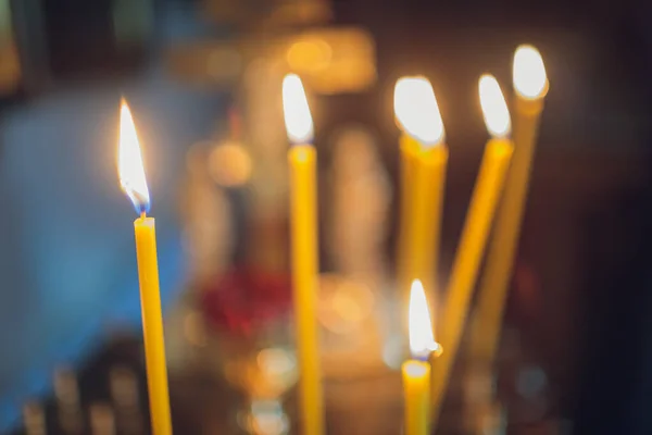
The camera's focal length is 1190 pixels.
The direct distance between the candle at pixel (x=475, y=232) and the candle flame at pixel (x=132, y=162) works out to 12.8 cm.
Side to side, the width of the candle at pixel (x=475, y=232) is about 0.7 cm.
Based on the photo, the length of the candle flame at pixel (x=132, y=162) is estimated at 2.8 cm.
The camera is separated from the candle at pixel (x=475, y=232) by 37.9 cm.
